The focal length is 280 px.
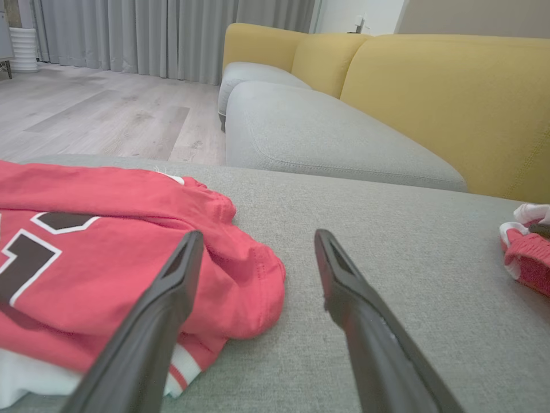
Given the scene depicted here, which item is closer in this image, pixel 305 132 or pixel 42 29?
pixel 305 132

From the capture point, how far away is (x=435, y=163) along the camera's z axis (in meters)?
0.723

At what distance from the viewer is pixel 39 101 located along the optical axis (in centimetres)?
171.9

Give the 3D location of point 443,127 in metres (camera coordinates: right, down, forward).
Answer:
(0.501, -0.234, 0.860)

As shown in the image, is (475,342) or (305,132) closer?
(475,342)

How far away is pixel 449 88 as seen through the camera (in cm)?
86.1

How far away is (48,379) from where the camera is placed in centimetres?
11.6

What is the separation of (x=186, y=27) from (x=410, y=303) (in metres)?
3.693

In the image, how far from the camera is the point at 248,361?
155mm

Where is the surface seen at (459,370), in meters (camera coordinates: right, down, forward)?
(0.118, 0.105, 0.175)

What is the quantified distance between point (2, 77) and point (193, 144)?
6.753ft

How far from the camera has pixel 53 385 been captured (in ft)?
0.384

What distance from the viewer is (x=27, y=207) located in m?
0.149

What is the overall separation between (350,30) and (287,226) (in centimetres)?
248.6

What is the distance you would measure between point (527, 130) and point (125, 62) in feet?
12.110

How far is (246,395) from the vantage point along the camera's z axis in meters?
0.141

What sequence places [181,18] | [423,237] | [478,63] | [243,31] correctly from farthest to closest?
1. [181,18]
2. [243,31]
3. [478,63]
4. [423,237]

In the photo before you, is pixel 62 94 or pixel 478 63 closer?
pixel 478 63

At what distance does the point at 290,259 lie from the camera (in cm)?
23.3

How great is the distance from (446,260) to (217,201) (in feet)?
0.732

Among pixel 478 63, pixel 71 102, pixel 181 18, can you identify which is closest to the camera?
pixel 478 63

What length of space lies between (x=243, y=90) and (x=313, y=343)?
1.222 m

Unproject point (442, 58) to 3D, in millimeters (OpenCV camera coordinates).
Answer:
(528, -469, 915)
